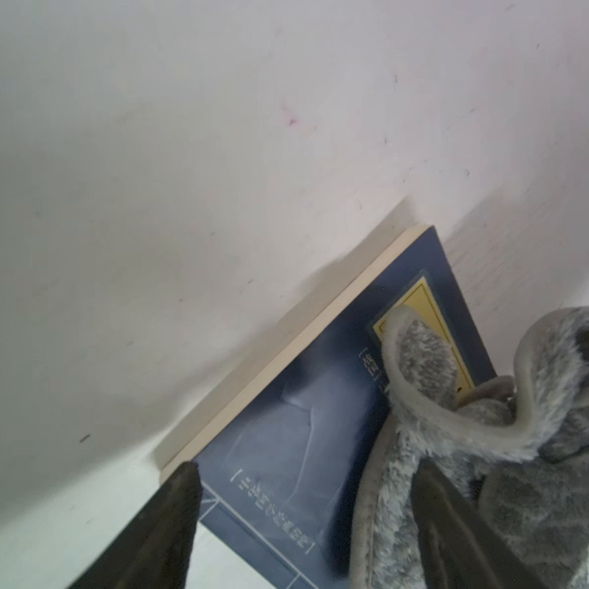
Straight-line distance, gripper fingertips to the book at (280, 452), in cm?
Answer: That's about 3 centimetres.
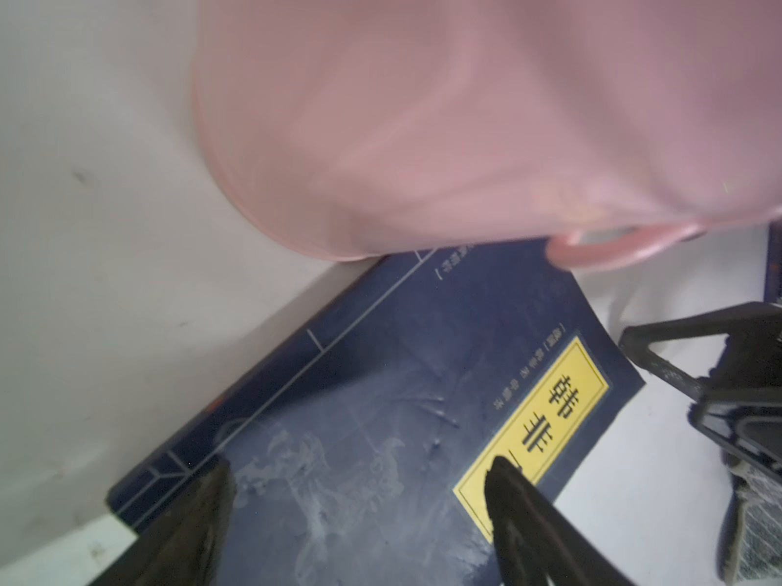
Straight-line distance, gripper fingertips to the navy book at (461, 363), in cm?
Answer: That's about 6 centimetres.
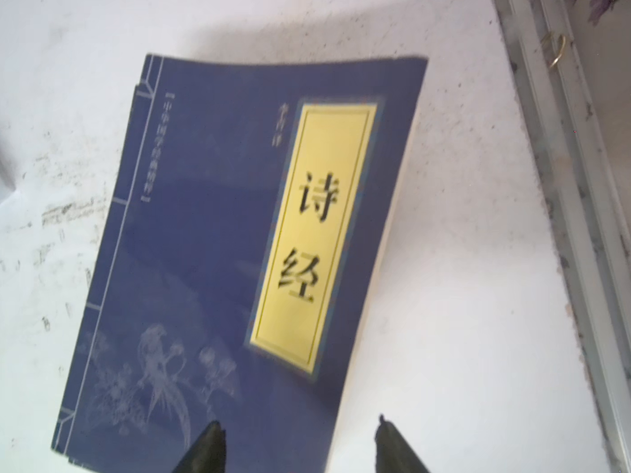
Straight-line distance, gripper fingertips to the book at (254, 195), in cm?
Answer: That's about 8 centimetres.
